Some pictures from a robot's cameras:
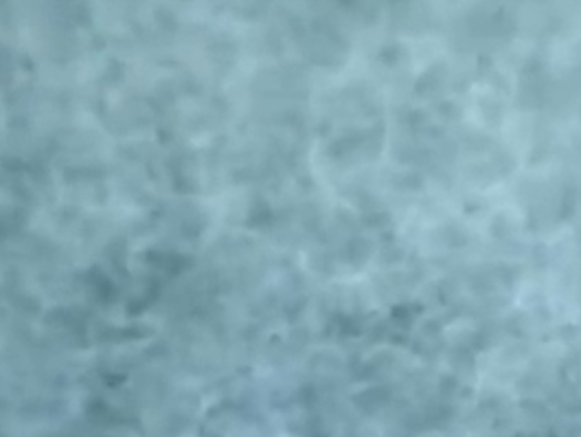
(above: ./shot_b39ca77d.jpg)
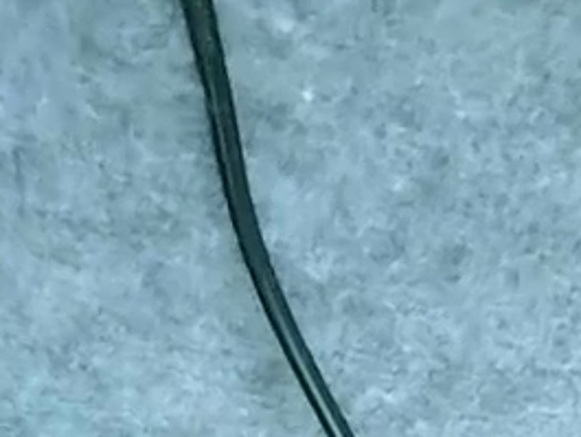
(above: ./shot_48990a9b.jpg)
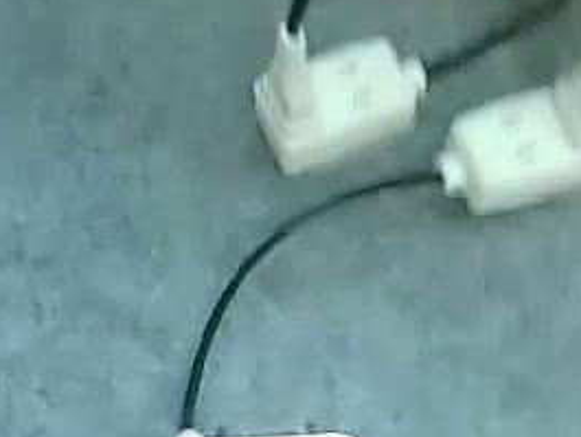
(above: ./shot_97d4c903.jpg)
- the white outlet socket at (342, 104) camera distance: 33 centimetres.
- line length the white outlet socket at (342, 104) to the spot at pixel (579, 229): 9 centimetres.
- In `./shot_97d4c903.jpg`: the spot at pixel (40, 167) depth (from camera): 35 centimetres.
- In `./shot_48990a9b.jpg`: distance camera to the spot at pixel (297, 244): 19 centimetres.
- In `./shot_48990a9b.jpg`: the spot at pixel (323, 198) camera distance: 19 centimetres.
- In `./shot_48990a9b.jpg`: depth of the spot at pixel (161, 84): 18 centimetres.
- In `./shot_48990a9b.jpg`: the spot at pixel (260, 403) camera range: 20 centimetres.
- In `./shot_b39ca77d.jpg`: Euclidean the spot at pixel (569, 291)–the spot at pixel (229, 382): 4 centimetres.
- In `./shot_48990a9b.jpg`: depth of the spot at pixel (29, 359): 20 centimetres.
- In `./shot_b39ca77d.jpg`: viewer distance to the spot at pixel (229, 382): 11 centimetres.
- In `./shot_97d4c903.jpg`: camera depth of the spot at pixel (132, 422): 31 centimetres.
